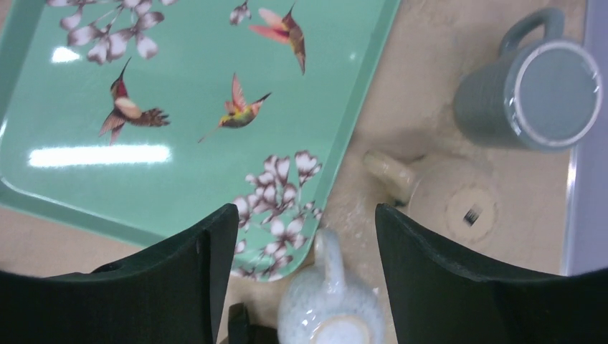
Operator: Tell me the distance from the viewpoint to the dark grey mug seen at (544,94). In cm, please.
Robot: about 27.0 cm
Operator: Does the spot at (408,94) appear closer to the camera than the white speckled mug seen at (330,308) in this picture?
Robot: no
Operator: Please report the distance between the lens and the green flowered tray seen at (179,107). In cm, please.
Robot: about 29.3 cm
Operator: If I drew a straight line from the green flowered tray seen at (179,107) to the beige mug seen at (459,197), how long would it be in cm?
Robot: about 26.3 cm
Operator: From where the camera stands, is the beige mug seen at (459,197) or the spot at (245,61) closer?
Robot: the beige mug seen at (459,197)
